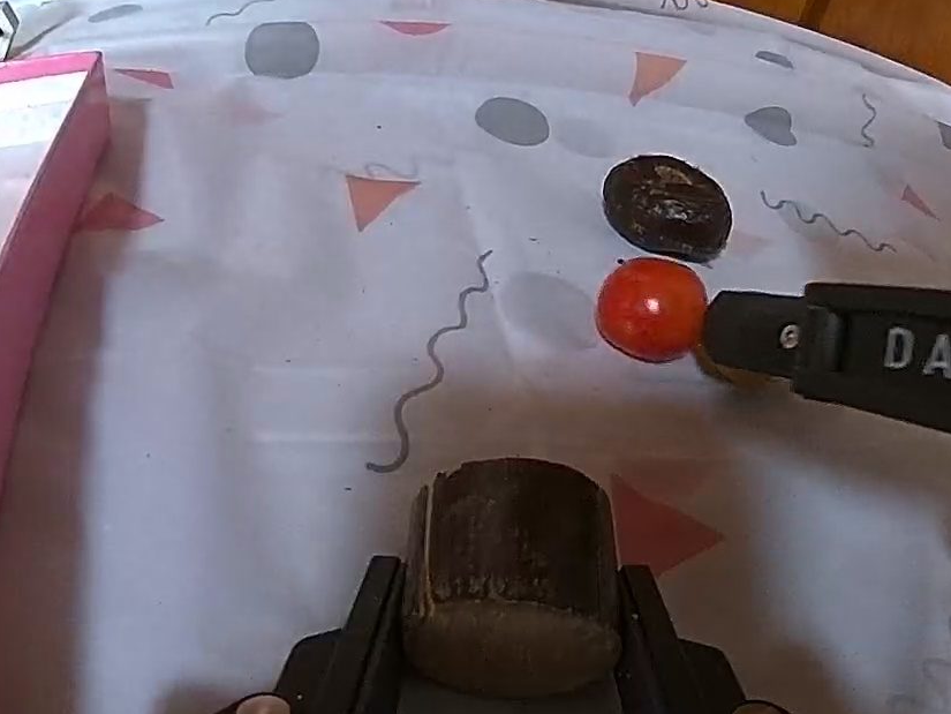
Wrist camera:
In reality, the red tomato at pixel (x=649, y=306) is 2.7 cm wide.
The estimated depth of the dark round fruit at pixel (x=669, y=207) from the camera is 21.3 cm.
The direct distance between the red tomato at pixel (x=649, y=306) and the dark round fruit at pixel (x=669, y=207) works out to 5.8 cm.
